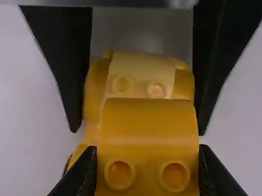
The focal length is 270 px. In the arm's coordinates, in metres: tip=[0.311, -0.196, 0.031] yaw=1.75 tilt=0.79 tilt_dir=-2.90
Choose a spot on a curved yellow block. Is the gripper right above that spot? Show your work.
Curved yellow block: pixel (149, 124)
Going straight down, the gripper lands at: (142, 162)
Offset right in the picture ~ 0.003 m
Offset up in the picture ~ 0.013 m
Picture right, in the arm's axes = (cos(yaw), sin(yaw)) = (cos(1.75), sin(1.75)) = (-0.178, 0.984)
Picture up, in the arm's axes = (-sin(yaw), cos(yaw)) = (-0.984, -0.178)
Move = offset right * picture right + offset up * picture up = 0.003 * (-0.178, 0.984) + 0.013 * (-0.984, -0.178) = (-0.013, 0.001) m
Target = tip + move = (0.311, -0.196) + (-0.013, 0.001) = (0.298, -0.195) m
Length of the move = sqrt((-0.013)**2 + 0.001**2) = 0.013 m
Lined up (within 0.02 m)? 0.013 < 0.02, so yes
